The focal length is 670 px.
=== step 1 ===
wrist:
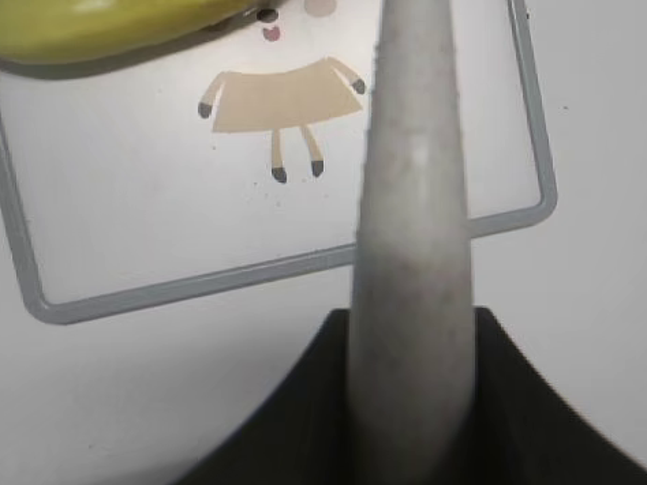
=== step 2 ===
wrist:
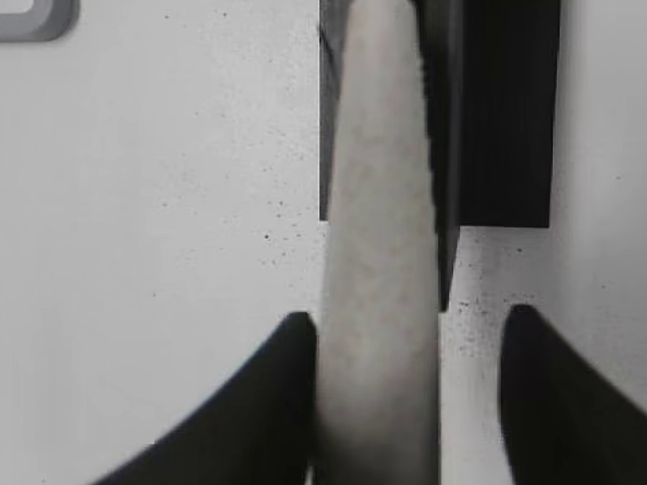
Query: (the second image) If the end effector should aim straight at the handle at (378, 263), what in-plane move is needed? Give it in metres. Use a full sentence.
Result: To line the gripper up with the handle at (378, 263), it should move 0.005 m to the left and 0.032 m up.
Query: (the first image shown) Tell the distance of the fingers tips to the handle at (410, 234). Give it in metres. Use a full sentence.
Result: Measured at the fingertips, my distance to the handle at (410, 234) is 0.040 m.
